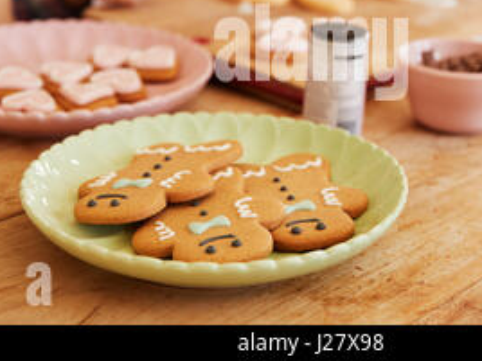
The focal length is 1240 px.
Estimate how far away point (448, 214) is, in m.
0.844
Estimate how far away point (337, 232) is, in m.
0.770
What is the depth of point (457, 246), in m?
0.806
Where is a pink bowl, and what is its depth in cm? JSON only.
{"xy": [459, 87], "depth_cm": 93.7}
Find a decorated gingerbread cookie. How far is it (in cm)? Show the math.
Position in the image: (153, 182)
Edge pixels: (76, 212), (240, 148)
Span in pixels = sqrt((240 - 76)^2 + (212 - 148)^2) = 176 px
Actual span ≈ 11.4 cm
Distance = focal length * actual span / span in pixels = 1240 * 11.4 / 176 = 80.3 cm
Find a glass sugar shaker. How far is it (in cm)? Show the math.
Position in the image: (337, 76)
Edge pixels: (335, 126), (339, 22)
Span in pixels = sqrt((339 - 335)^2 + (126 - 22)^2) = 104 px
Actual span ≈ 7.7 cm
Distance = focal length * actual span / span in pixels = 1240 * 7.7 / 104 = 91.8 cm
